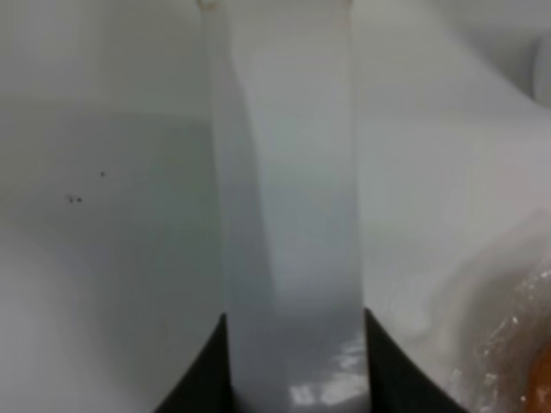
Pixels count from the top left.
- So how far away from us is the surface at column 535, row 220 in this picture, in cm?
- 19.0 cm
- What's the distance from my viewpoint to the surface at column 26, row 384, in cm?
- 18.9 cm
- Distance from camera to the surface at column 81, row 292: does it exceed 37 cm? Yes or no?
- No
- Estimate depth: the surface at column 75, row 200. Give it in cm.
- 19.4 cm
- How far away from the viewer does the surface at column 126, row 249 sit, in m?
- 0.192 m
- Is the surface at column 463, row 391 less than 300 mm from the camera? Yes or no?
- Yes
